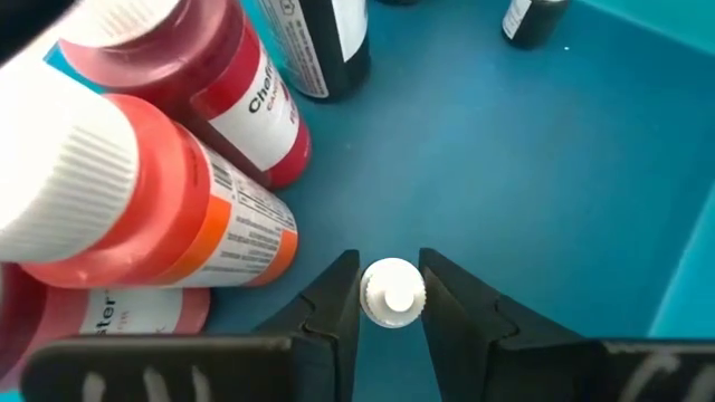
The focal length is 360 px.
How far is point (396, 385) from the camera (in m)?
0.12
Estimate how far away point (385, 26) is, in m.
0.14
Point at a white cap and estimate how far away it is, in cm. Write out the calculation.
Pixel: (393, 297)
Edge pixels: (393, 258), (393, 327)
Span in the image = 327 - 258 = 69 px
Real span ≈ 1.7 cm
Distance = focal length × real span / span in the image = 360 × 1.7 / 69 = 8.9 cm
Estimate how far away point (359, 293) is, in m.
0.09
